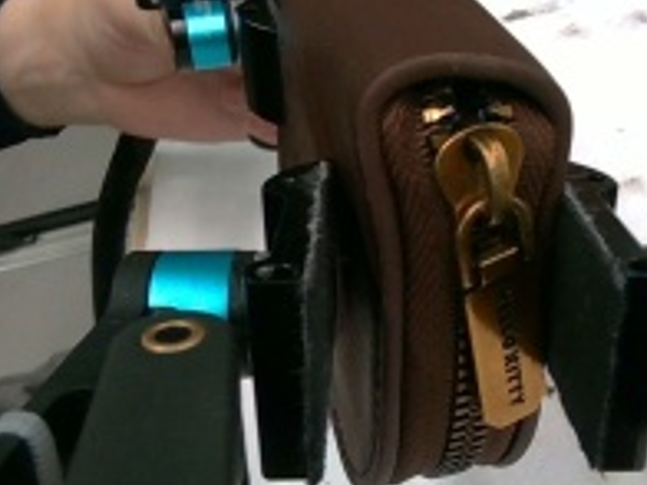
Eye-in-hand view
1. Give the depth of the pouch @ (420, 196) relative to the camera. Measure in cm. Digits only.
9.4
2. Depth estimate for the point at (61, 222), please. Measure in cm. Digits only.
157.4
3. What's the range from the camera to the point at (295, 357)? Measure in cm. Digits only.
8.0
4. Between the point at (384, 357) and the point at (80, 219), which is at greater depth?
point at (80, 219)
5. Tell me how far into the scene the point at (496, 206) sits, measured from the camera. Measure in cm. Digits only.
9.4
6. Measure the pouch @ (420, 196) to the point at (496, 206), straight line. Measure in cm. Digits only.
1.0
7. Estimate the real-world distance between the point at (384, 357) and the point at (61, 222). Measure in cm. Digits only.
157.9
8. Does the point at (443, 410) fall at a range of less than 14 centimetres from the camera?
yes
